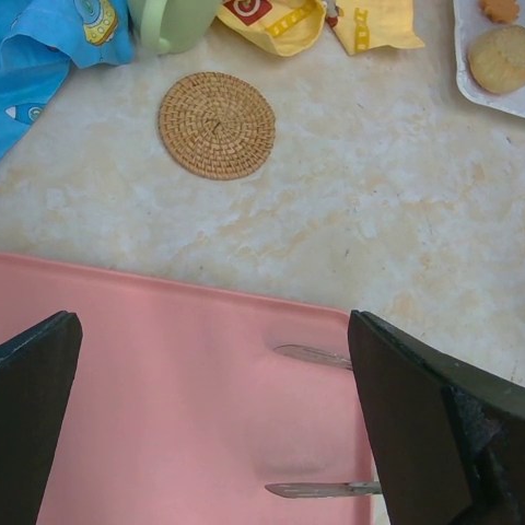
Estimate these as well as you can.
To find the pale green mug in the image after spotting the yellow-orange pastry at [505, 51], should I look right or left? -> Left
If the robot visits the pale green mug first and then the yellow-orange pastry, which way does it travel between them, right or left? -> Right
